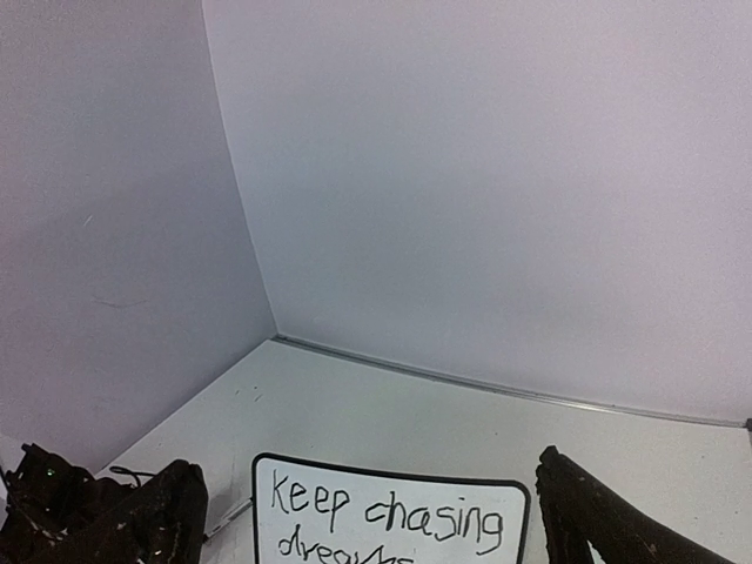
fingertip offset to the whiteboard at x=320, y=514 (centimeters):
left by 5.2, down by 30.3 and forward by 17.5
